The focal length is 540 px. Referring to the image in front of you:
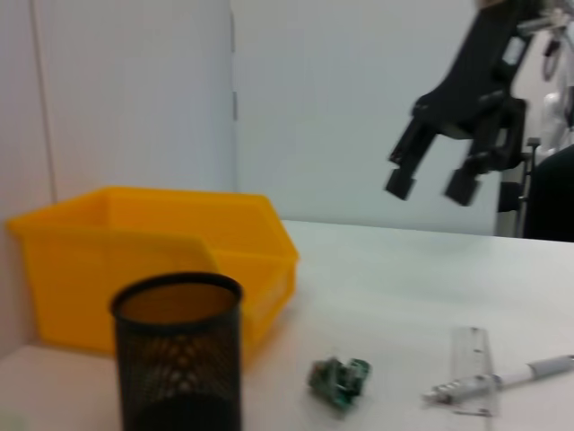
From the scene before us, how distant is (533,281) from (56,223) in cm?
50.7

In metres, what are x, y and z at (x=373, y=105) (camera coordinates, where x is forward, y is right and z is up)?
(0.798, 0.135, 0.163)

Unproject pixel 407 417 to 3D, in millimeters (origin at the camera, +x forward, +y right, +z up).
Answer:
(389, 89, -141)

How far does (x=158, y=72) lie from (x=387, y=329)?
404 mm

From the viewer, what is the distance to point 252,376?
1.453 feet

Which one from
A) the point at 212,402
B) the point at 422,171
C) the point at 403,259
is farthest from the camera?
the point at 422,171

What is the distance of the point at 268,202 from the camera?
0.530 meters

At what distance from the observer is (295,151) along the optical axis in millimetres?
855

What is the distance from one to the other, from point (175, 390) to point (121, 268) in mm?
150

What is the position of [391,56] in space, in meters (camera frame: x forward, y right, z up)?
(0.773, 0.156, 0.227)

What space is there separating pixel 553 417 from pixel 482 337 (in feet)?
0.387

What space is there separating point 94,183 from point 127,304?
25.0 cm

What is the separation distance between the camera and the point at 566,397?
16.09 inches

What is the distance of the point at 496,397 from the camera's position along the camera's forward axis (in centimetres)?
41.0

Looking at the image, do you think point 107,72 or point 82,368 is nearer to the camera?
point 82,368

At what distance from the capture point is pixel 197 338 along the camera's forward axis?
1.034ft

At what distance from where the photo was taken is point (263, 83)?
84.4 centimetres

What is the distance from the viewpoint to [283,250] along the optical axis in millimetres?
530

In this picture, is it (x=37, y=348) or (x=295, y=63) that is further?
(x=295, y=63)

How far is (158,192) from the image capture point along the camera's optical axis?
22.13 inches

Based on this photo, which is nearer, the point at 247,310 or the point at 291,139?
the point at 247,310

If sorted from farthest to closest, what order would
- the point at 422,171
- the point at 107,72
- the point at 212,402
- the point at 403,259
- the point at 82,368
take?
1. the point at 422,171
2. the point at 403,259
3. the point at 107,72
4. the point at 82,368
5. the point at 212,402

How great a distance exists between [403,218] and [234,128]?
301mm
